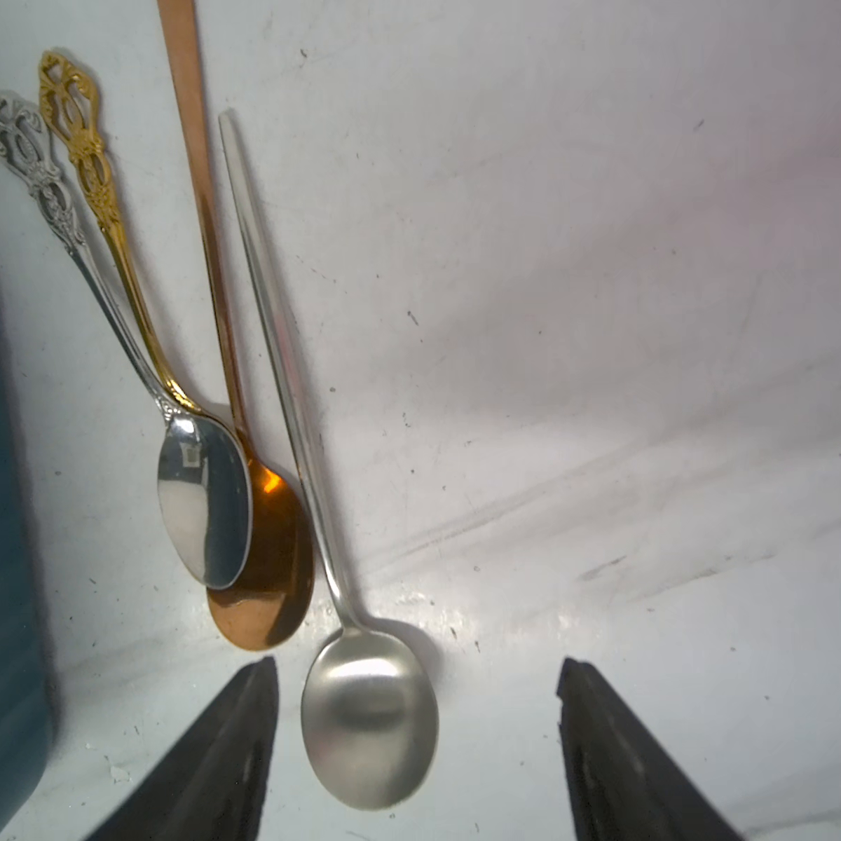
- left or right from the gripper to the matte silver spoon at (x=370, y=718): left
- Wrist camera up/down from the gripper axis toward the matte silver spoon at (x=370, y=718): down
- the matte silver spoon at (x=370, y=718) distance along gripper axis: 0.041 m
